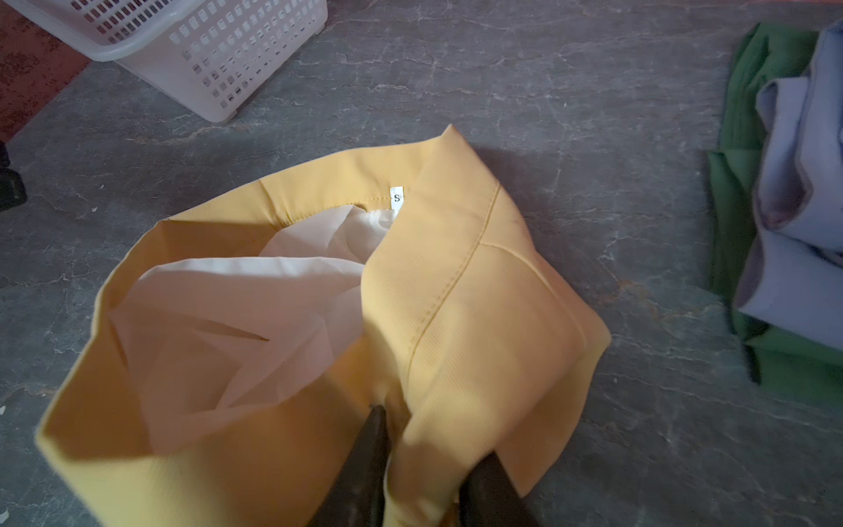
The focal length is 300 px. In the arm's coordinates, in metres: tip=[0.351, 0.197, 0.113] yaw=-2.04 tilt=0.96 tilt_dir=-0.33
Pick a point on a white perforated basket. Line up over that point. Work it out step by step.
White perforated basket: pixel (203, 48)
Spot straight below the gripper: (418, 426)
Error right in the image ≈ -0.205 m
Error up in the image ≈ 0.281 m
Image right, in the arm's axes = (cos(yaw), sin(yaw)) = (cos(-2.04), sin(-2.04)) = (-0.452, -0.892)
Image up, in the arm's axes = (-sin(yaw), cos(yaw)) = (0.892, -0.452)
Move = error right × image right + error up × image up = -0.205 × (-0.452, -0.892) + 0.281 × (0.892, -0.452) = (0.343, 0.056) m
Target = tip + move = (0.351, 0.197) + (0.343, 0.056) = (0.694, 0.253) m
Distance to move = √(0.343² + 0.056²) = 0.348 m
Lined up to begin with (within 0.02 m)? 0.348 ≥ 0.02, so no
